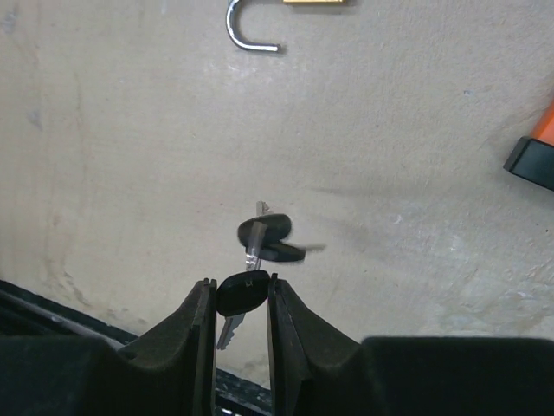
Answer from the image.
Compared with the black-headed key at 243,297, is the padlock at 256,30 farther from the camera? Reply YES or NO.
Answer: YES
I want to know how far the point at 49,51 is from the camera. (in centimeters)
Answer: 25.9 cm
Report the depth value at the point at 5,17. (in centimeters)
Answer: 26.3 cm
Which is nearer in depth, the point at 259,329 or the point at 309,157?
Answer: the point at 309,157
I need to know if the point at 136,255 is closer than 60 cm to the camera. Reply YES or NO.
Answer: YES
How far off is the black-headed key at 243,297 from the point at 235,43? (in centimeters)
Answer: 14.3 cm
